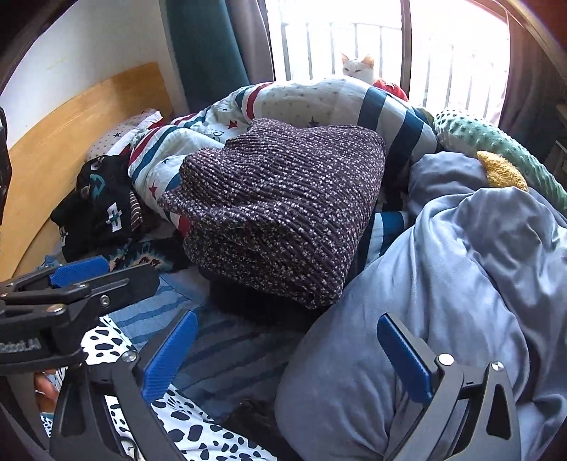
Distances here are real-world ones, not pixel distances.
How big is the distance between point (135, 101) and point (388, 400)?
3.915 feet

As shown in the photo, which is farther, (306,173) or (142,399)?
(306,173)

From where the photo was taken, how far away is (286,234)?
0.159 metres

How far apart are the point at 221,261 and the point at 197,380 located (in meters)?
0.190

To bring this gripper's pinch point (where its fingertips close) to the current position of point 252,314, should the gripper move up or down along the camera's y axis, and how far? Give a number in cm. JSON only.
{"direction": "down", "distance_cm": 6.7}

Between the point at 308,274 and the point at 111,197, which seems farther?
the point at 111,197

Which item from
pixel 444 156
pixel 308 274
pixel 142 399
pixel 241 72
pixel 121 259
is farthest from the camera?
pixel 241 72

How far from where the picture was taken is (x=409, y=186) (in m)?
0.298

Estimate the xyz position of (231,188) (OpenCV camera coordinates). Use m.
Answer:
(-0.047, -0.048, 0.189)

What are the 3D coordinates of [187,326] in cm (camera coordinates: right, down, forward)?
(-4.6, 4.0, 9.1)

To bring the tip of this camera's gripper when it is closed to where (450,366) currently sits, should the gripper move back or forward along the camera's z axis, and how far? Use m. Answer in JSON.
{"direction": "back", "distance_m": 0.076}

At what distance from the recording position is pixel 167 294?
34.2 cm

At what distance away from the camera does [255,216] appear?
159 mm

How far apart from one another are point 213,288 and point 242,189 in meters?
0.206

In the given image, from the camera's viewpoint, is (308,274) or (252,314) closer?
(308,274)

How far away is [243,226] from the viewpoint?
0.531 feet

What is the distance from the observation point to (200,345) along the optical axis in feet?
0.901

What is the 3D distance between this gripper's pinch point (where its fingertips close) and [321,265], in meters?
0.043

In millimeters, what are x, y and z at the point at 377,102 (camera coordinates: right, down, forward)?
(162, -239, 293)

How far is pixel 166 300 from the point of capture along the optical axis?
336 mm

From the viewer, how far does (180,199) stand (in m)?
0.199

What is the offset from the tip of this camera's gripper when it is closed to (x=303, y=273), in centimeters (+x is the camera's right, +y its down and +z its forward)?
(1.4, -1.3, 2.9)

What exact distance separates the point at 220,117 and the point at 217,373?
1.988 ft

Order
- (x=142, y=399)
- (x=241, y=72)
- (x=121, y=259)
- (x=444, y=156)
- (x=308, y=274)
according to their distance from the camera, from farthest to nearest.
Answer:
(x=241, y=72)
(x=121, y=259)
(x=444, y=156)
(x=308, y=274)
(x=142, y=399)

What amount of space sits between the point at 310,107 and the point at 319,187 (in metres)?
0.270

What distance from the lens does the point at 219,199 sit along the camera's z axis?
0.617 ft

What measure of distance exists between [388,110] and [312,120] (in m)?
0.142
